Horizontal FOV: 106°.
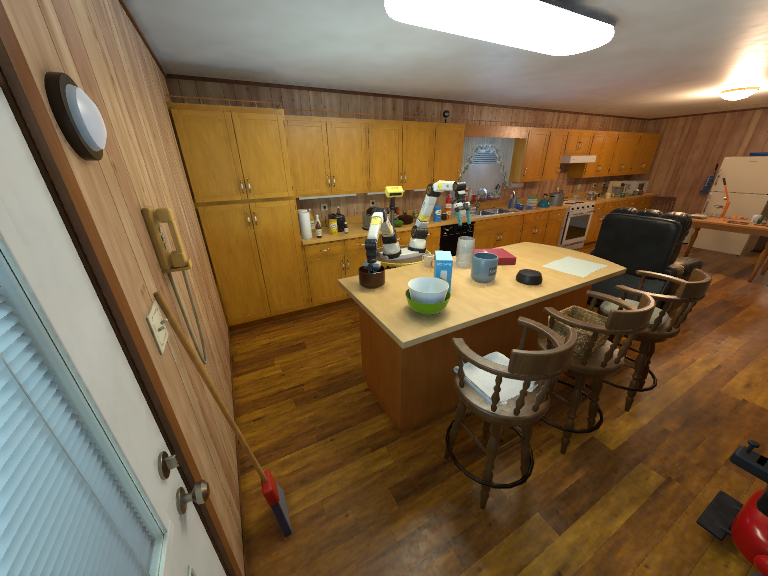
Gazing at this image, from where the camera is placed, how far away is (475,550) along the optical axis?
4.482 feet

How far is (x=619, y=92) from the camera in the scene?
145.48 inches

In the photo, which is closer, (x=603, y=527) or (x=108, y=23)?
(x=108, y=23)

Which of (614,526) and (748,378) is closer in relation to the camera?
(614,526)

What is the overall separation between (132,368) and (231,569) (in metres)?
0.91

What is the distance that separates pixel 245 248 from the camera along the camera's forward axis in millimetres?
2881

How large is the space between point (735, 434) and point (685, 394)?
357 mm

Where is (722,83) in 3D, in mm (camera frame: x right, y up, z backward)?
(3896, 2354, -3319)

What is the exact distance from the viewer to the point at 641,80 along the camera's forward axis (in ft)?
10.25

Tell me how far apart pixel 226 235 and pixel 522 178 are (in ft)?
14.64

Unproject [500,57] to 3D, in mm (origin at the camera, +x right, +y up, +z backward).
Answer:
(945, 1869, -2338)

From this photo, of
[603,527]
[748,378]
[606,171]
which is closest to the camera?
[603,527]

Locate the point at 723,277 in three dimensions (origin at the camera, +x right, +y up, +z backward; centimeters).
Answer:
(512.4, 15.8, -435.1)

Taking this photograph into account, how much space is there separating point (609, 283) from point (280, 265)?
372.3cm

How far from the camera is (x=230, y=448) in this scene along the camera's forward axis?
1623 millimetres

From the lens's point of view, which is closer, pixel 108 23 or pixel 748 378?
pixel 108 23

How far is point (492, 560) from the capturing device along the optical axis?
1331mm

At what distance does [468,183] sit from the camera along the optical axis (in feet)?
15.20

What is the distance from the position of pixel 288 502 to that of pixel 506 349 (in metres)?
1.74

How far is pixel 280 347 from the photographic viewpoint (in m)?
2.89

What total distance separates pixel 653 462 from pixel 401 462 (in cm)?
152.4

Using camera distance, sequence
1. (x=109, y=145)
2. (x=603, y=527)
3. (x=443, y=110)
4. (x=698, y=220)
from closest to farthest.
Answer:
1. (x=109, y=145)
2. (x=603, y=527)
3. (x=443, y=110)
4. (x=698, y=220)

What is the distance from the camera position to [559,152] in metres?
4.95
